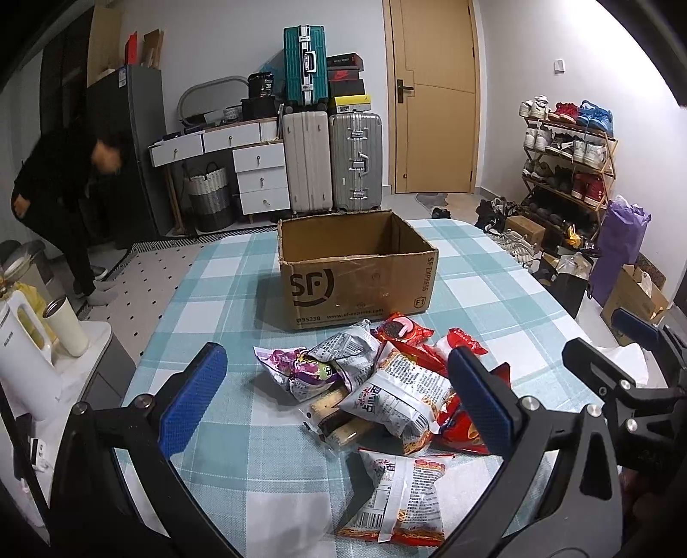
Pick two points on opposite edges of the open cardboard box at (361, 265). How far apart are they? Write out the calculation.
Actual size ~ 22.6 cm
Opposite edges: (280, 276), (438, 256)
Size in the image = sqrt((438 - 280)**2 + (276 - 256)**2) = 159 px
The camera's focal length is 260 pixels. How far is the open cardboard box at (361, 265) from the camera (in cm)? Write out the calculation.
Distance = focal length * actual size / size in the image = 260 * 22.6 / 159 = 37.0 cm
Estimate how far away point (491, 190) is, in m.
2.58
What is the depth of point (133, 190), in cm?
175.2
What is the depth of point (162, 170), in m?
1.91
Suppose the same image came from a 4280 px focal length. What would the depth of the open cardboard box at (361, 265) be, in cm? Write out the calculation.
Distance = focal length * actual size / size in the image = 4280 * 22.6 / 159 = 608.4 cm
